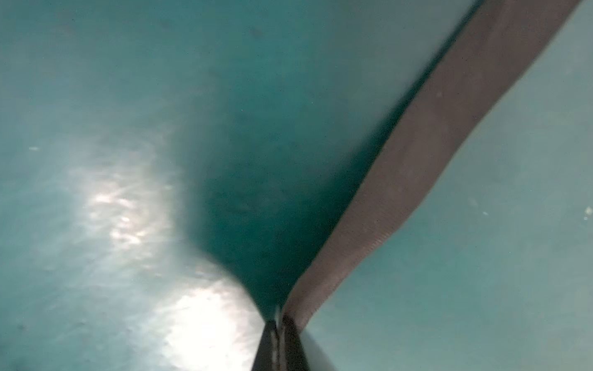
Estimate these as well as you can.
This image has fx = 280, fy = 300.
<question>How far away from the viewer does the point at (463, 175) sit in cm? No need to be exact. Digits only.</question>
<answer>10</answer>
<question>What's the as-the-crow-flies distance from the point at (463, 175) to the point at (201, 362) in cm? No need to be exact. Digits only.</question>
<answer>11</answer>
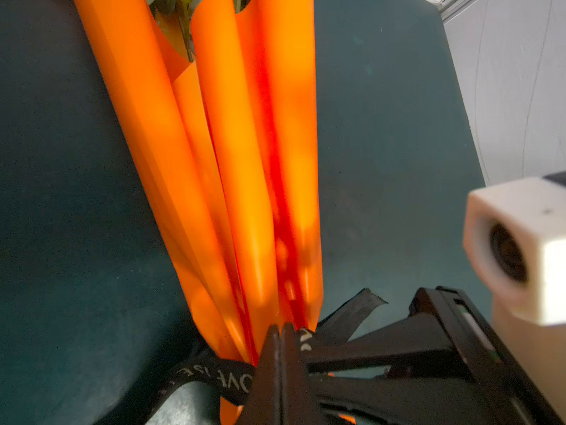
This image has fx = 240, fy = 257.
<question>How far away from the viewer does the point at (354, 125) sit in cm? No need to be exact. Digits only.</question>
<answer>30</answer>
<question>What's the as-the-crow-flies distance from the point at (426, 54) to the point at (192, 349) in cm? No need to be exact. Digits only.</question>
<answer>55</answer>
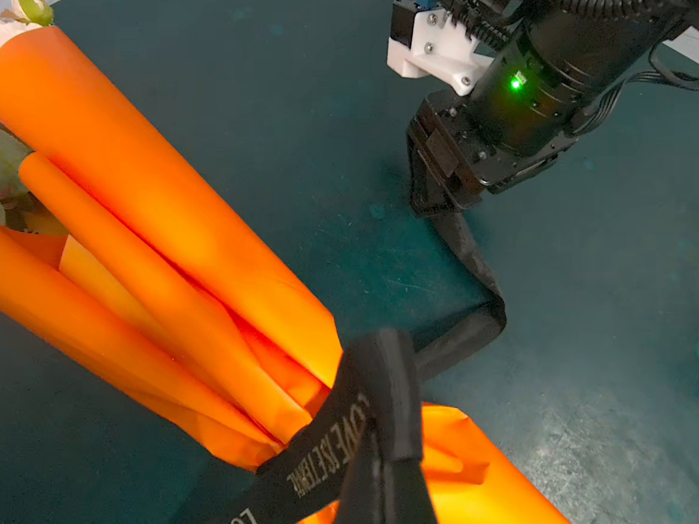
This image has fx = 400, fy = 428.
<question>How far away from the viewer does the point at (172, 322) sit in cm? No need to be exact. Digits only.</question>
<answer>23</answer>
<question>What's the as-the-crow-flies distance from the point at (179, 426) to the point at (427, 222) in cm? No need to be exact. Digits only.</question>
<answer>22</answer>
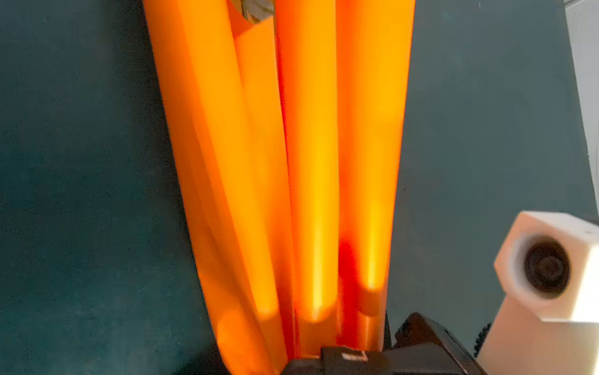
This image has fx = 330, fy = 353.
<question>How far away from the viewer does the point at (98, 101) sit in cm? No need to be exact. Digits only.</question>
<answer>17</answer>
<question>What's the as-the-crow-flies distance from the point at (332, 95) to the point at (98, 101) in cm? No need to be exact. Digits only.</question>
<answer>12</answer>
